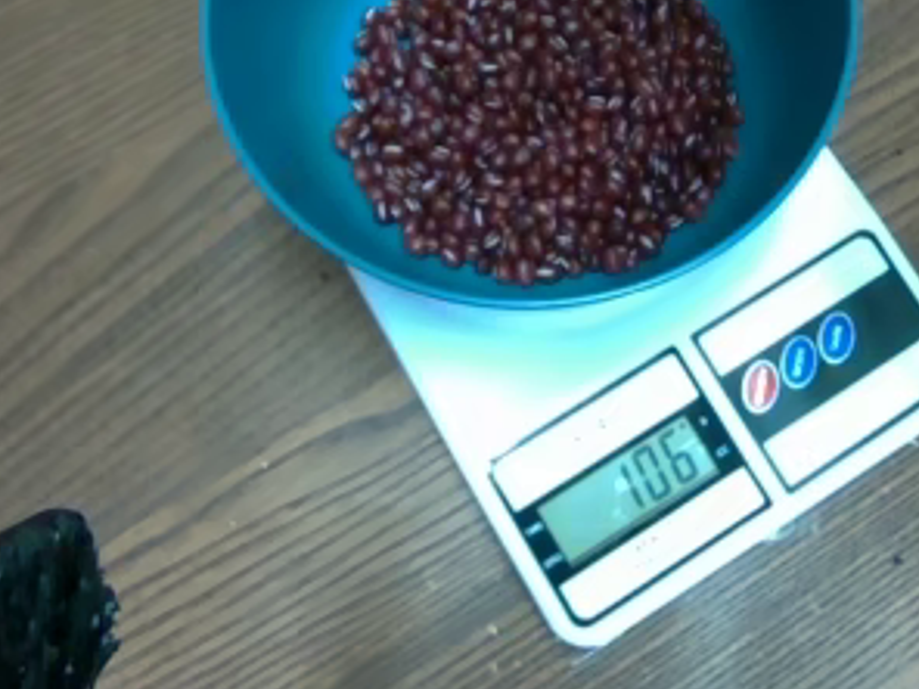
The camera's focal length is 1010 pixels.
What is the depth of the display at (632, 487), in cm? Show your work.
Actual size ≈ 5.3 cm
Opposite edges: (553, 538), (702, 443)
Size in the image = √((702 - 553)² + (538 - 443)²) = 177 px
Depth = focal length · actual size / size in the image = 1010 · 5.3 / 177 = 30.2 cm
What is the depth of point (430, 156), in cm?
30.1
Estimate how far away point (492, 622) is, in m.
0.31
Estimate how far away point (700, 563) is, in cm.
29.9
